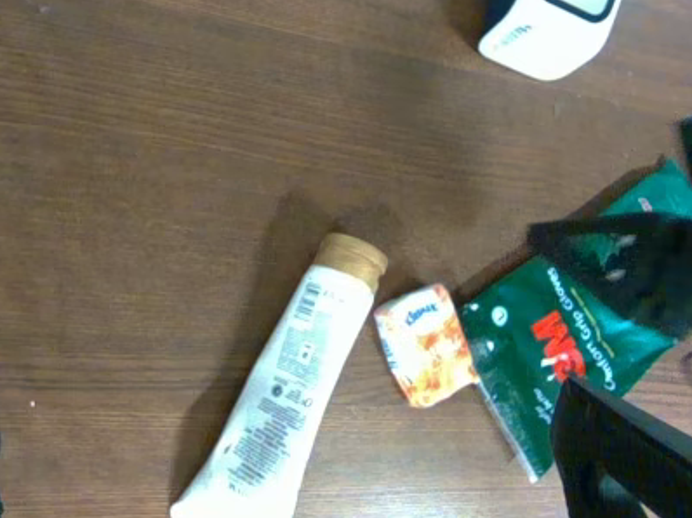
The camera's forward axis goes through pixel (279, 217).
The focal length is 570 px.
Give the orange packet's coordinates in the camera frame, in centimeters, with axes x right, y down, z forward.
(10.6, 9.9, 39.5)

